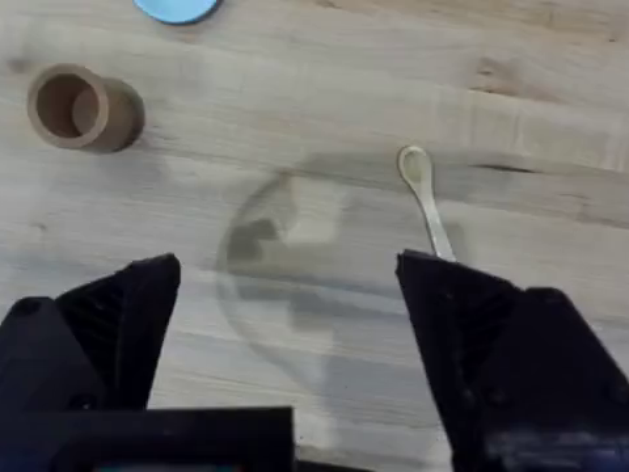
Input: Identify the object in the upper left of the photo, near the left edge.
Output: It is a brown cylindrical cup lying or standing with its opening visible.
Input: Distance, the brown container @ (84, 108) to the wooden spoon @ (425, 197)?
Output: Around 28.9 centimetres
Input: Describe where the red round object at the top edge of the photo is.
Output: The round object at the top edge is light blue, not red, and it sits left of center.
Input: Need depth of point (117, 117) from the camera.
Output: Around 33.9 centimetres
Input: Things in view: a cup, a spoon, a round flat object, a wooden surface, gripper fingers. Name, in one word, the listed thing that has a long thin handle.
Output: Spoon
